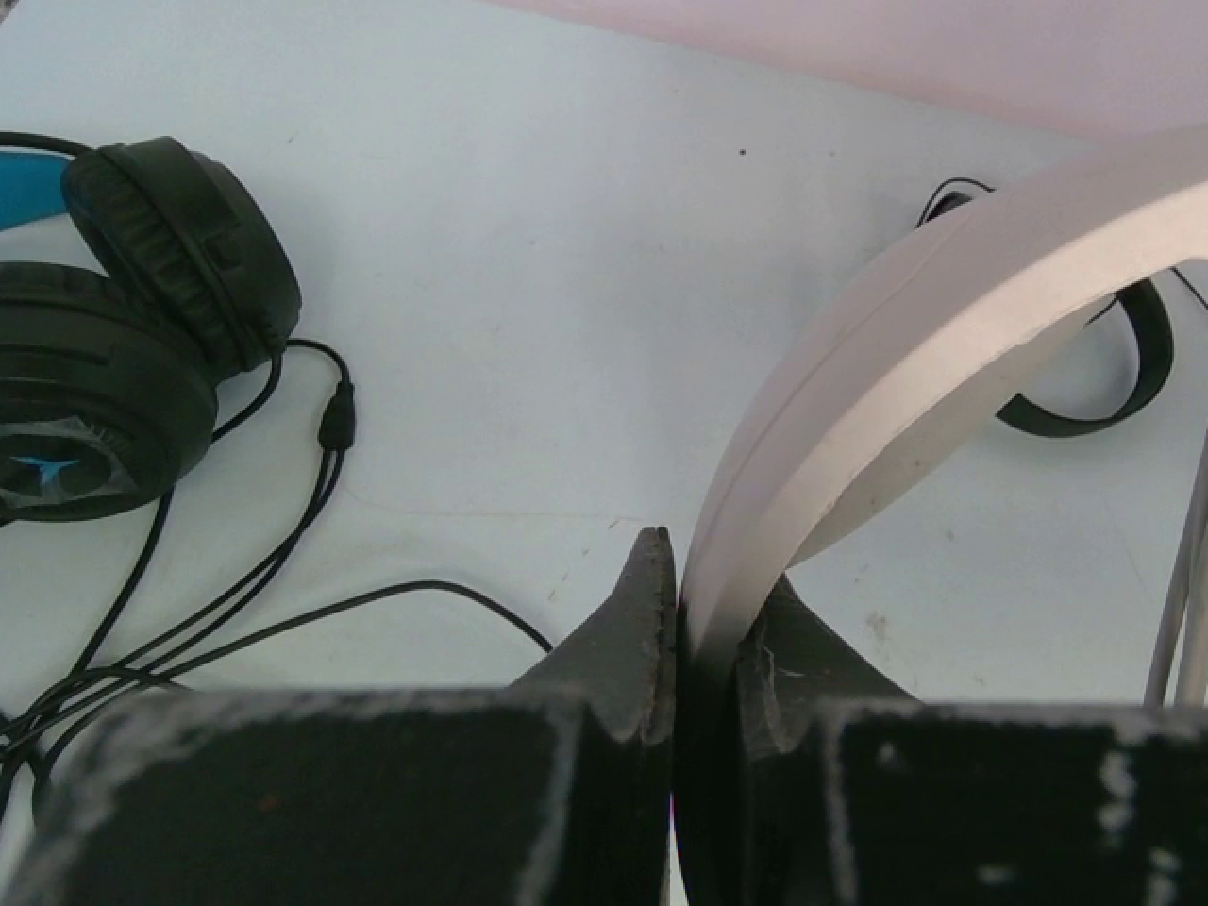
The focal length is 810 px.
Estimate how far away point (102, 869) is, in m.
0.030
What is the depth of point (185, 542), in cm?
33.9
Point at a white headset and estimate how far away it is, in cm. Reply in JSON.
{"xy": [899, 372], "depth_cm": 8.6}
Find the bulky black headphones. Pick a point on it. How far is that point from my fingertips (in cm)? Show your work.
Where the fingertips would meet: pixel (711, 551), depth ≈ 14.9 cm
Bulky black headphones: pixel (76, 359), depth ≈ 27.2 cm
Forward = object depth - fingertip depth = 27.2 - 14.9 = 12.3 cm
Right of the fingertips ≈ -21.7 cm
Down from the fingertips ≈ -5.0 cm
Total distance = √(forward² + right² + down²) = √(12.3² + (-21.7)² + (-5.0)²) = 25.4 cm
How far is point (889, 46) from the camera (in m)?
0.604
